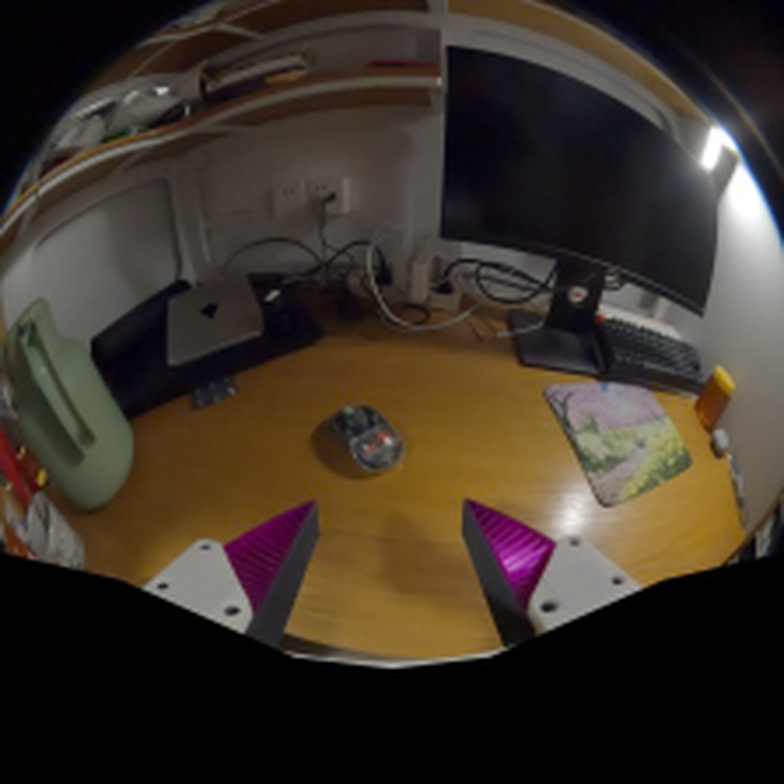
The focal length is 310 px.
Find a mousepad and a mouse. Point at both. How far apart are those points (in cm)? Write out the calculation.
Mousepad: pixel (621, 435), depth ≈ 35.4 cm
Mouse: pixel (369, 435), depth ≈ 32.3 cm
Gap across the image ≈ 36.2 cm
Depth gap = 35.4 - 32.3 = 3.1 cm
Straight-line distance = sqrt(gap across the image^2 + depth gap^2) = sqrt(36.2^2 + 3.1^2) = 36.3 cm
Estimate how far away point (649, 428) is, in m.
0.360
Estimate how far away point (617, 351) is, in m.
0.422
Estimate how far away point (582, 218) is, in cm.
31.3
